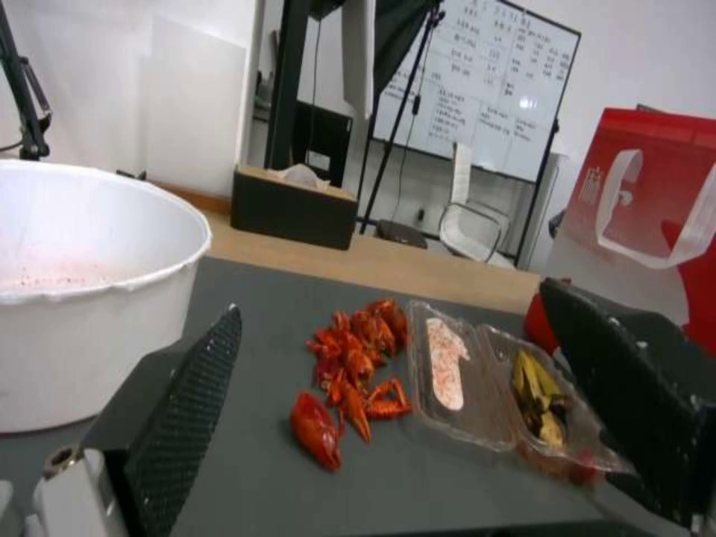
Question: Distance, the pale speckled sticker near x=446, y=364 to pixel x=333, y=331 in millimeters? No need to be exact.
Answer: approx 136 millimeters

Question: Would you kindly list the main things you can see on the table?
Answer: Tub, crayfish, clear plastic container with food, dark box, red and white bag

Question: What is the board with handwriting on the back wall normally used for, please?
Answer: It is normally used for writing notes that can be wiped off and replaced.

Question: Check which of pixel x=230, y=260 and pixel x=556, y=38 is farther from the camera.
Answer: The more distant is pixel x=556, y=38.

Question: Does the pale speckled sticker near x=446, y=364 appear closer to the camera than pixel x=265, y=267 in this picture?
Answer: Yes.

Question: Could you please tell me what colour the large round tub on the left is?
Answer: White

